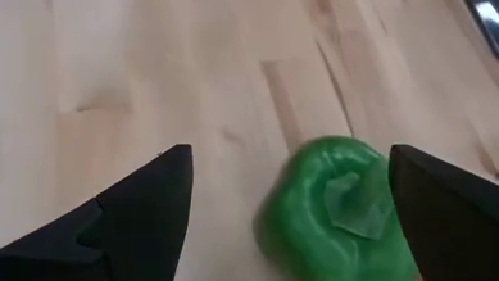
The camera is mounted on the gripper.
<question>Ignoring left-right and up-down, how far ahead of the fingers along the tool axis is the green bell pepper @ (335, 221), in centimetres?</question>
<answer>Estimated 4.5 cm.</answer>
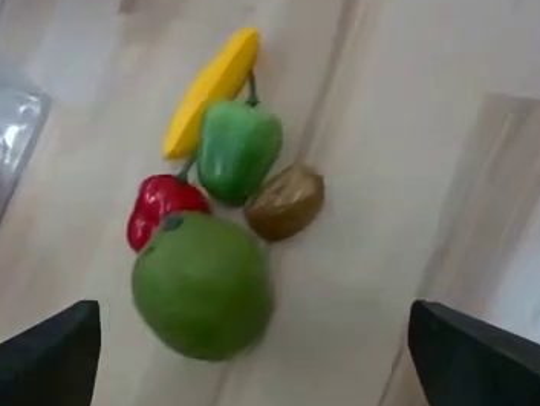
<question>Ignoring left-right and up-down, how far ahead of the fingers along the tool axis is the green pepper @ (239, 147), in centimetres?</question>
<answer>Estimated 8.1 cm.</answer>
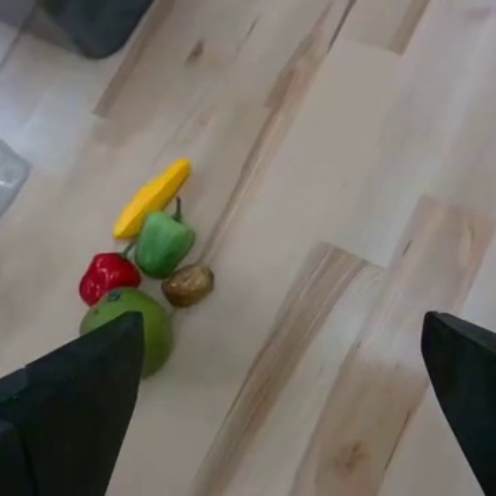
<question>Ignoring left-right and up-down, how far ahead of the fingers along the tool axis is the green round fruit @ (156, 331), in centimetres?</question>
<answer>Estimated 10.4 cm.</answer>
